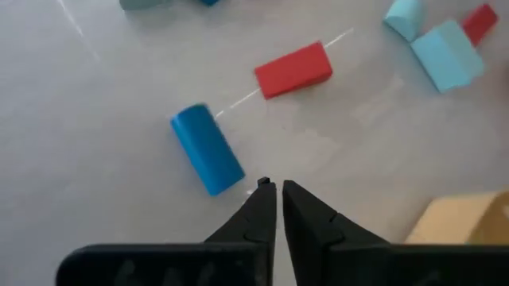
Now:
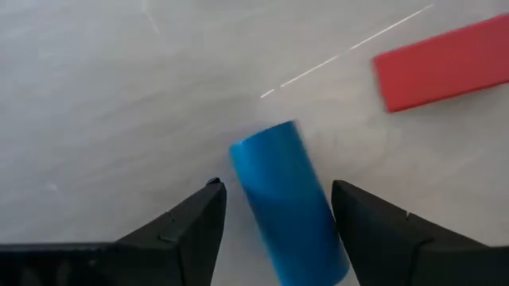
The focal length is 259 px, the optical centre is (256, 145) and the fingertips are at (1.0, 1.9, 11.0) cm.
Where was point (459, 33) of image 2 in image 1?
[294, 54]
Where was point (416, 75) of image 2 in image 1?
[277, 77]
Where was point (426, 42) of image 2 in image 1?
[279, 59]
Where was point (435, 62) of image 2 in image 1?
[285, 69]
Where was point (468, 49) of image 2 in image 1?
[300, 62]
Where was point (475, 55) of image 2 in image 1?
[304, 64]
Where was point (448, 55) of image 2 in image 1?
[291, 65]
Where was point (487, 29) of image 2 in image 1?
[308, 51]
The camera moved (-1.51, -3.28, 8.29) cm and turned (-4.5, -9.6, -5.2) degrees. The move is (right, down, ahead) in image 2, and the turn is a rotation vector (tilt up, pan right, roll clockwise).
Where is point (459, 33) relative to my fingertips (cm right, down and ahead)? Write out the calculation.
Match in image 1: (294, 54)
Lens distortion: small
Without the rotation = (294, 54) rotated by (4.5, 9.6, 5.2) degrees = (352, 32)
Parallax in x = 352 - 459 = -107 px
Pixels from centre = 352 - 256 = 96 px
Depth = (focal length × move right - pixels from centre × move ahead) / parallax = (259 × (-1.51) - 96 × 8.29) / (-107) = (-391.09 - 795.84) / (-107) = -1186.93 / (-107) = 11.1 cm
Right of the camera = (x - centre x) × depth / focal length = (459 - 256) × 11.1 / 259 = 8.7 cm
Down from the camera = (y - centre y) × depth / focal length = (33 - 145) × 11.1 / 259 = -4.8 cm
Offset = (right, down, depth) - fingertips = (8.7, -4.8, 11.1) - (1.0, 1.9, 11.0) = (7.7, -6.7, 0.1) cm
Between the fingers? no
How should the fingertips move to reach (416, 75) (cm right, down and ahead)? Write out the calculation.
Match in image 1: (277, 77)
Lens distortion: small
Without the rotation = (277, 77) rotated by (4.5, 9.6, 5.2) degrees = (330, 57)
Parallax in x = 330 - 416 = -86 px
Pixels from centre = 330 - 256 = 74 px
Depth = (focal length × move right - pixels from centre × move ahead) / parallax = (259 × (-1.51) - 74 × 8.29) / (-86) = (-391.09 - 613.46) / (-86) = -1004.55 / (-86) = 11.7 cm
Right of the camera ≈ 7.4 cm
Down from the camera ≈ -3.2 cm
Offset = (right, down, depth) - fingertips = (7.4, -3.2, 11.7) - (1.0, 1.9, 11.0) = (6.4, -5.1, 0.7) cm
Between the fingers? no
